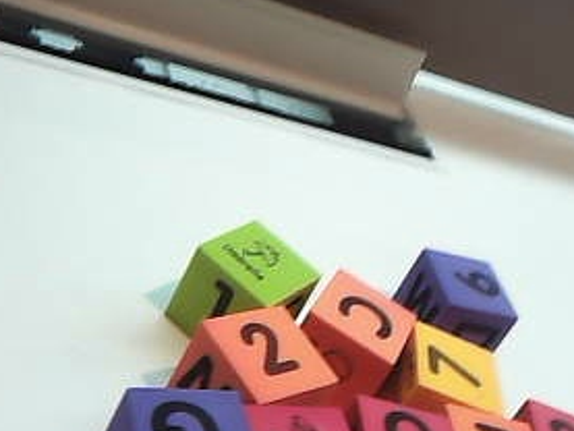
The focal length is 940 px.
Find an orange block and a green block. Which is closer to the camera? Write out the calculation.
Orange block: at (255, 353), depth ~ 42.9 cm
Green block: at (245, 270), depth ~ 47.7 cm
Comparison: 42.9 < 47.7
Closer to the camera: orange block
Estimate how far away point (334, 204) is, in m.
0.669
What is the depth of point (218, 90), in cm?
72.7
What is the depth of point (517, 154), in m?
0.903
